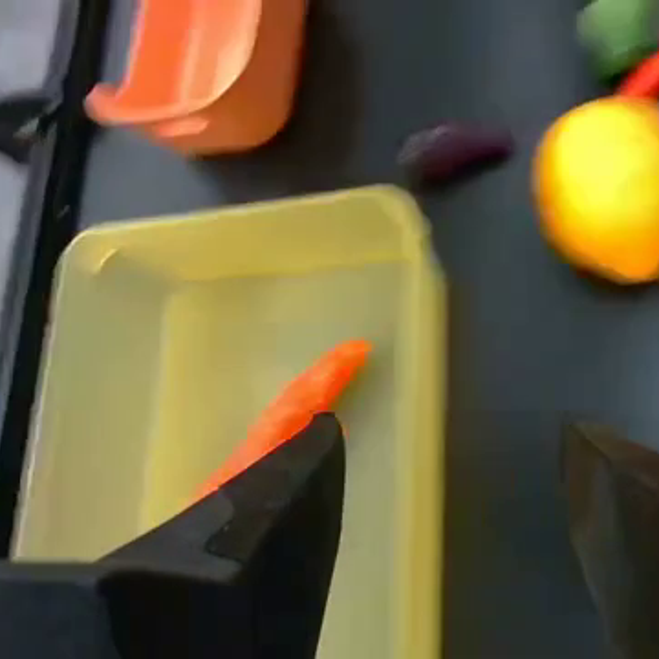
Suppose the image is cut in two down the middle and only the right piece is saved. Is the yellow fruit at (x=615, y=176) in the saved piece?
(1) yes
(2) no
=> (1) yes
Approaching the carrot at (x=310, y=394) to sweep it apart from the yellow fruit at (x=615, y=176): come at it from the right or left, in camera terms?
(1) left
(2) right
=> (2) right
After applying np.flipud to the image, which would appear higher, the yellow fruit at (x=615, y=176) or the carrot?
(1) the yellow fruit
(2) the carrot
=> (2) the carrot
